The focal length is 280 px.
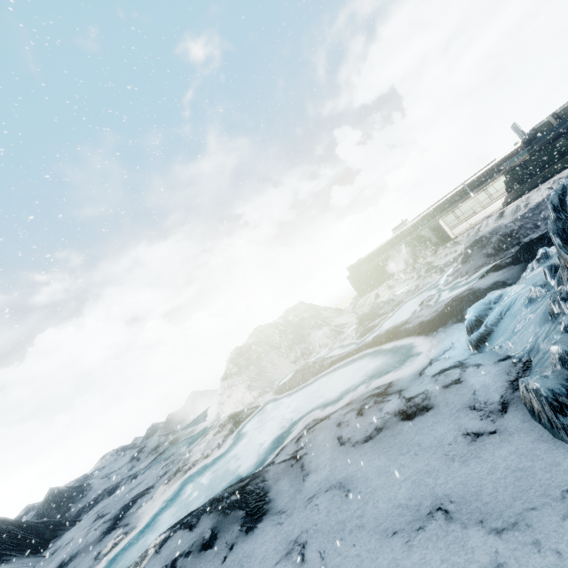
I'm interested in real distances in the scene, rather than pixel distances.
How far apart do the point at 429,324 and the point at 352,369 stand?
522cm

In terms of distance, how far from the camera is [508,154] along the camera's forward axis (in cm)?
3084

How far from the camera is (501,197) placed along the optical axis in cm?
2991

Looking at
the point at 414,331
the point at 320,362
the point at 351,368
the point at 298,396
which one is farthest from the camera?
the point at 320,362

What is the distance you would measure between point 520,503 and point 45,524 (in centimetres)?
3583

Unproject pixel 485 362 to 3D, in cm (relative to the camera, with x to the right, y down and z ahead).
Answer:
(528, 206, 746)

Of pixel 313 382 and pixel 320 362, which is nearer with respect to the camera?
pixel 313 382

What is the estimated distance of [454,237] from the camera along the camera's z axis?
33.0 m

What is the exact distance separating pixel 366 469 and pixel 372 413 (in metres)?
2.12

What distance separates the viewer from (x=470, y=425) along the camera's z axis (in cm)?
590

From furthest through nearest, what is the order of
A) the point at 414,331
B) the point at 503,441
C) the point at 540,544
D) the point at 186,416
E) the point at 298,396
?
the point at 186,416, the point at 298,396, the point at 414,331, the point at 503,441, the point at 540,544

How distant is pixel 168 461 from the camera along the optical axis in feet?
80.6

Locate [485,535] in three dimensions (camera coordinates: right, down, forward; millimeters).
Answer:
(2759, 3438, 3881)

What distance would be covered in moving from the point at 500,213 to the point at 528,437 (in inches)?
1159

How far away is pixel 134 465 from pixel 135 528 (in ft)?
97.0

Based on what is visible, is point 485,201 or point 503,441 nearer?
point 503,441

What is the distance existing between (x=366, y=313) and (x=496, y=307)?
16.0 m

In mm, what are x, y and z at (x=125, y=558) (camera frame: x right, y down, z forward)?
(-7003, 12143, 12555)

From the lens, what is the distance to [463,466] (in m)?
5.21

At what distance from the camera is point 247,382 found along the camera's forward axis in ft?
91.7

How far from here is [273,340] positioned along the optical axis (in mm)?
35812

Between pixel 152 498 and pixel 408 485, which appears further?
pixel 152 498

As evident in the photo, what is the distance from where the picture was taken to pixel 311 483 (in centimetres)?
783
